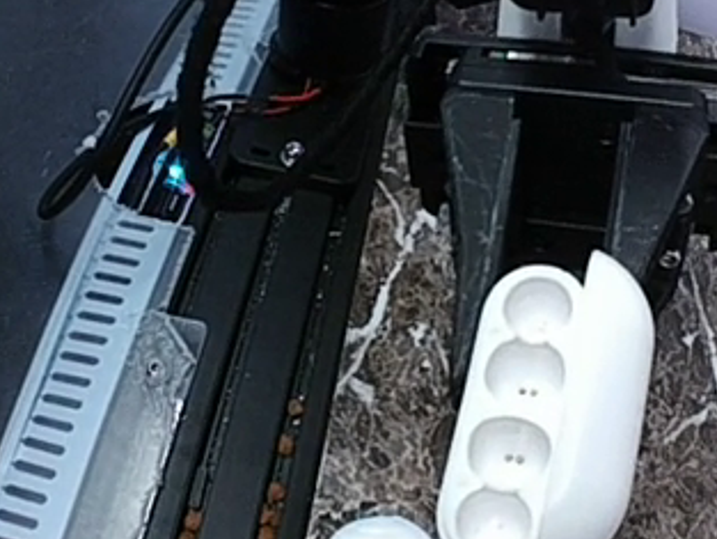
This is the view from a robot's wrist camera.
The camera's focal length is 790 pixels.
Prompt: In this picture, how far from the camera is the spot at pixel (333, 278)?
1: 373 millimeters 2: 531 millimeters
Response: 1

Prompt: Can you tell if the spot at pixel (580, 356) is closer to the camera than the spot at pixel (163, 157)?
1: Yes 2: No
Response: 1

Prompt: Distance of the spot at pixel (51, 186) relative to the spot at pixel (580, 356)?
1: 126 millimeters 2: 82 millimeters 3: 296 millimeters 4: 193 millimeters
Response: 3

